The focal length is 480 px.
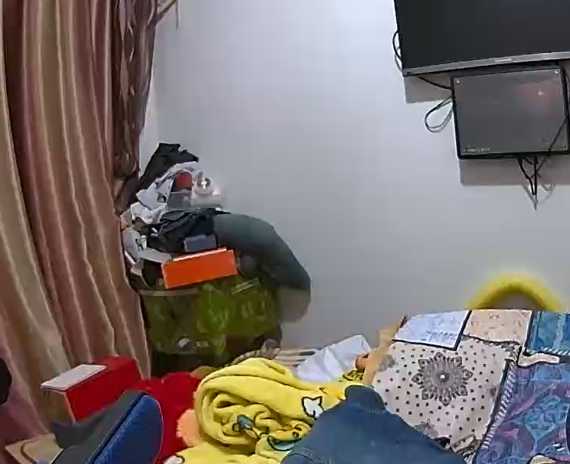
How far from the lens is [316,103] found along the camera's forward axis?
1865 mm

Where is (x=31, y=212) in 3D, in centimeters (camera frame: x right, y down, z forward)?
(-100.2, -8.6, 170.4)

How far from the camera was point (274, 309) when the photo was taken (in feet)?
6.696

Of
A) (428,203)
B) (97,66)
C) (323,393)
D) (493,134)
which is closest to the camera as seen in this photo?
(323,393)

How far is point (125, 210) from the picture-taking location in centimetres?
220.1

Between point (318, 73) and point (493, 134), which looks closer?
point (493, 134)

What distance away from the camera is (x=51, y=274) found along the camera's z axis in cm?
174.1

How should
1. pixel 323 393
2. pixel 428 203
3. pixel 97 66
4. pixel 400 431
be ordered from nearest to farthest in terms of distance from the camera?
pixel 400 431, pixel 323 393, pixel 428 203, pixel 97 66

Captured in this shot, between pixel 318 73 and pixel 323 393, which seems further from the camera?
pixel 318 73

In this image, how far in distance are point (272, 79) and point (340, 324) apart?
1068 mm

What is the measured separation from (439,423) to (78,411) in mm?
916

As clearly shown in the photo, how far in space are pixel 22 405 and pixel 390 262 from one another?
1509 mm

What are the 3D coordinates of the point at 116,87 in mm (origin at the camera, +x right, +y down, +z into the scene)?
(-809, -680, 2108)

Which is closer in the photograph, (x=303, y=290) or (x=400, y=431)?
(x=400, y=431)

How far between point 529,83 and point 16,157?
1.873 metres

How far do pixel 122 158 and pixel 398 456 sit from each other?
6.539 ft

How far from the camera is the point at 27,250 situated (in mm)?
1635

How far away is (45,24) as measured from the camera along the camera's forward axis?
168.1 cm

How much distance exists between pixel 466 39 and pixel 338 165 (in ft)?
2.270

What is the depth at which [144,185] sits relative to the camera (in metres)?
2.252

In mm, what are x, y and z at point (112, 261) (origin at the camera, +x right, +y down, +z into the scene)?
(-720, 112, 1908)

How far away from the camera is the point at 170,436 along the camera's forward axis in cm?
75.2

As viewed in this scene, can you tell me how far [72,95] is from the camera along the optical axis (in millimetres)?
1799
